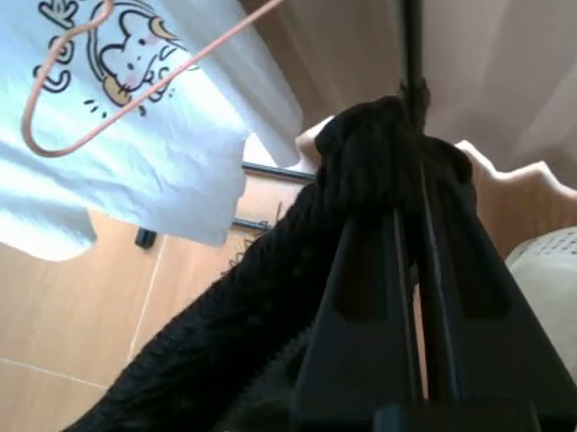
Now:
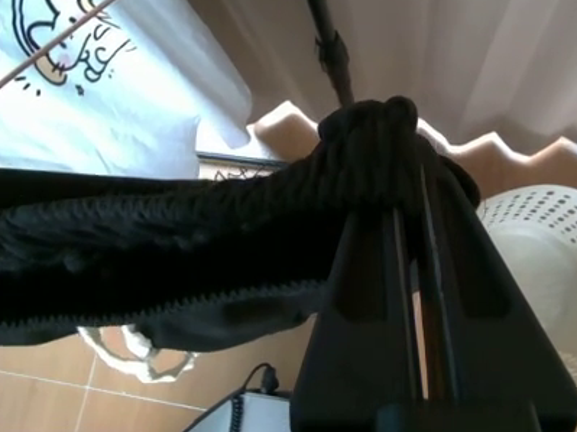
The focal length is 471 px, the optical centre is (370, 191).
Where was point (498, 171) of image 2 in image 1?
[544, 202]
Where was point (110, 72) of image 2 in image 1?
[171, 92]
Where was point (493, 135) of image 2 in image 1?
[541, 164]
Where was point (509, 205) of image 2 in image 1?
[560, 241]
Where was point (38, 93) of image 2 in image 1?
[104, 115]
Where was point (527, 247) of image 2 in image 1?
[569, 282]
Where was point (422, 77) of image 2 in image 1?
[477, 103]
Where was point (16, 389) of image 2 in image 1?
[50, 387]
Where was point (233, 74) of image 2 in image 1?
[287, 93]
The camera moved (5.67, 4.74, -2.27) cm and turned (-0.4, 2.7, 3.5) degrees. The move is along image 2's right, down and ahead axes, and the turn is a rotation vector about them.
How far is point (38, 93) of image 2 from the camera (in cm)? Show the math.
Match in image 1: (104, 115)
Lens distortion: too large to triangulate
Depth by eye: about 59.6 cm
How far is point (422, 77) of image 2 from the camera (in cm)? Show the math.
Match in image 1: (477, 103)
Lens distortion: small
With the camera's turn undone = (477, 103) rotated by (0.4, -2.7, -3.5) degrees = (448, 95)
Shift in x = 448 - 422 = 26 px
Pixels from centre = 448 - 370 = 78 px
Depth = (focal length * move right - pixels from centre * move ahead) / shift = (471 * 5.67 - 78 * (-2.27)) / 26 = (2670.57 - (-177.06)) / 26 = 2847.63 / 26 = 109.5 cm
